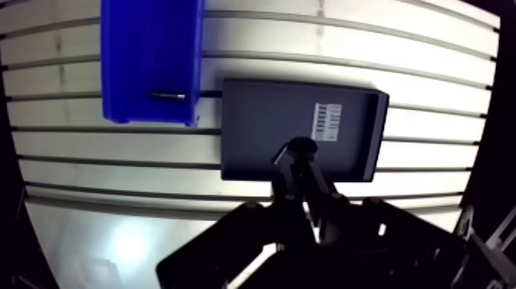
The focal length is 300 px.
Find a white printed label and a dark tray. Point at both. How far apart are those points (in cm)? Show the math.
White printed label: at (326, 112), depth ≈ 37.0 cm
Dark tray: at (271, 108), depth ≈ 36.7 cm
Difference across the image ≈ 7.2 cm
Depth difference = 37.0 - 36.7 = 0.3 cm
Distance = √(difference across the image² + depth difference²) = √(7.2² + 0.3²) = 7.2 cm
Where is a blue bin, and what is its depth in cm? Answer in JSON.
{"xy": [151, 29], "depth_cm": 32.6}
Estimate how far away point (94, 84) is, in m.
0.349
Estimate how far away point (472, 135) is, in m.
0.398
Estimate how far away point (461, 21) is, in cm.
32.8
